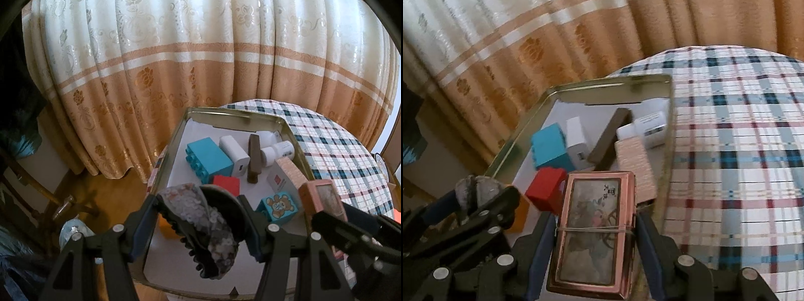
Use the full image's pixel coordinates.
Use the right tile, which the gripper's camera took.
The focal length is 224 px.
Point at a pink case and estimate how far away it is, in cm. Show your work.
Pixel: (593, 232)
Edge pixels: (558, 226), (632, 237)
Size in the image = √((632 - 558)² + (237 - 226)²) = 75 px
Physical size ≈ 3.9 cm
Distance from the camera = focal length · physical size / size in the image = 224 · 3.9 / 75 = 11.6 cm
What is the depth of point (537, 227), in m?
0.103
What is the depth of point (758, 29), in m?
0.298
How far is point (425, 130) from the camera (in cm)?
101.8
